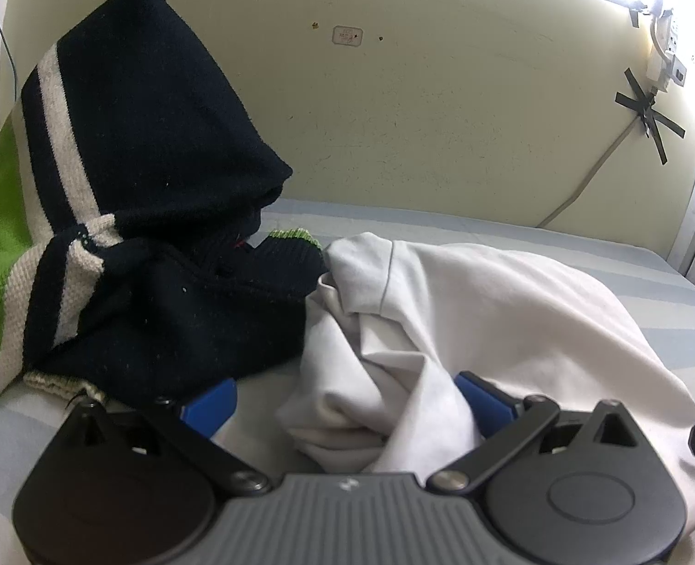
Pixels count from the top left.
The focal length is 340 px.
Query: Point to the crumpled white garment.
Result: <477, 314>
Query: Locate the cream wall with one point.
Result: <431, 120>
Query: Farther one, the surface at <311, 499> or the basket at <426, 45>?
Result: Not in view
Query: What's the camera depth reading for the surface at <279, 377>? No need to be exact. Don't use digits.
Result: Eight inches
Query: Point to a dark navy knit sweater.
Result: <156, 221>
